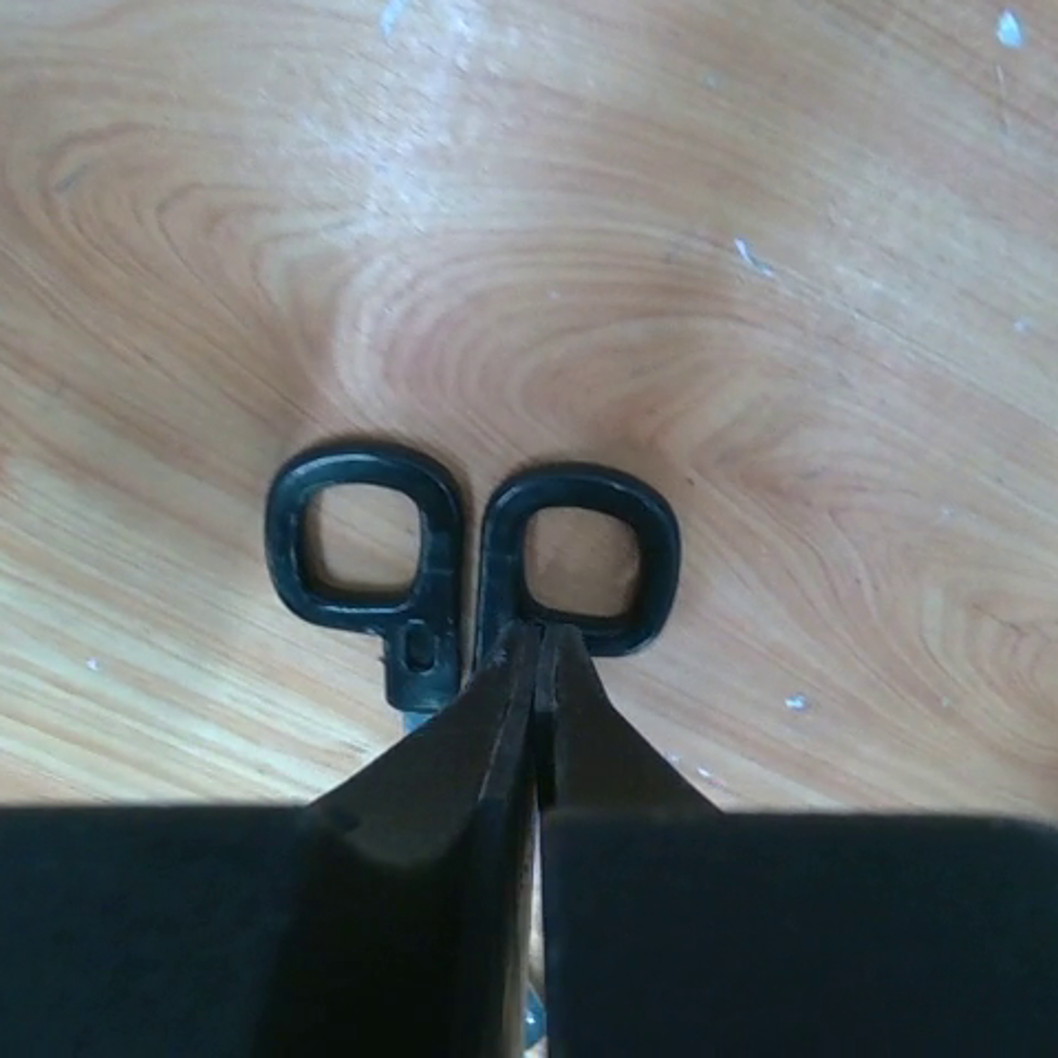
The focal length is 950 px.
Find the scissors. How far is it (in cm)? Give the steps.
Position in the image: (413, 618)
Edges: (268, 567), (667, 609)
Span in pixels = sqrt((667 - 268)**2 + (609 - 567)**2) = 401 px
Actual span ~ 6.4 cm
Distance = focal length * actual span / span in pixels = 950 * 6.4 / 401 = 15.2 cm
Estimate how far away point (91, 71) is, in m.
0.12
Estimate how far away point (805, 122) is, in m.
0.12
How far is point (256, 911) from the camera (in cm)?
3.2
